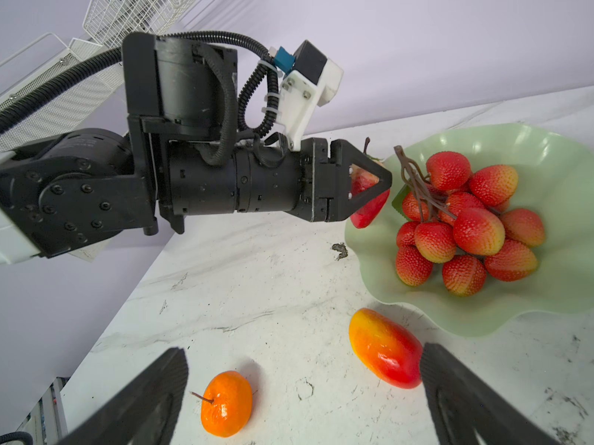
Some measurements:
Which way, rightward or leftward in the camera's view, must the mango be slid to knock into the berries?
rightward
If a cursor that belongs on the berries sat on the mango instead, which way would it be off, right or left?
left
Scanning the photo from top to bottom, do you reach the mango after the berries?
yes
